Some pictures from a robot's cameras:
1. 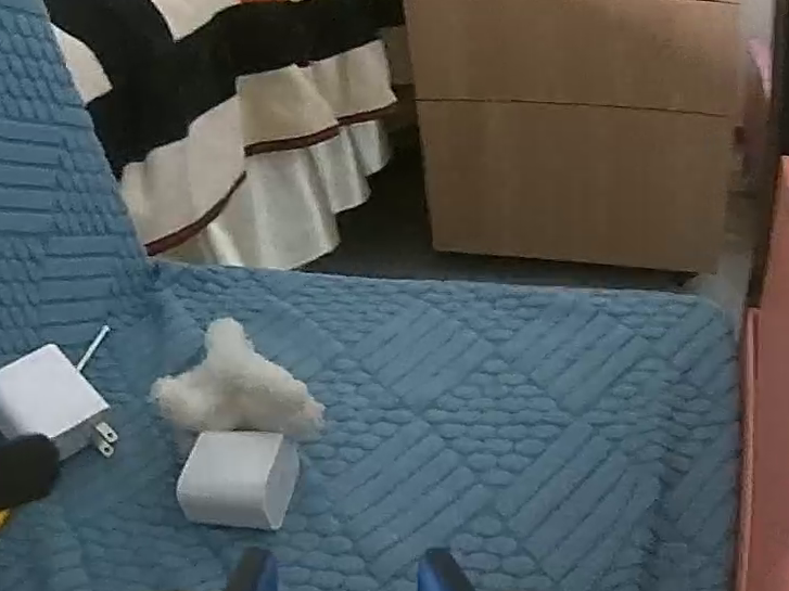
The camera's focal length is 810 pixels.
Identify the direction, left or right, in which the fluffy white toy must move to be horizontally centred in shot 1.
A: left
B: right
B
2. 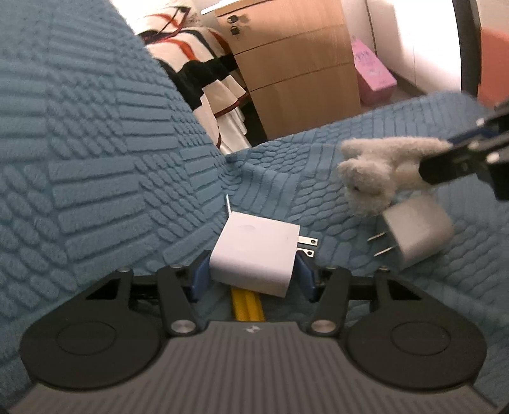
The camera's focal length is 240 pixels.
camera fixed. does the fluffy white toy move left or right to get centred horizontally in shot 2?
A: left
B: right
A
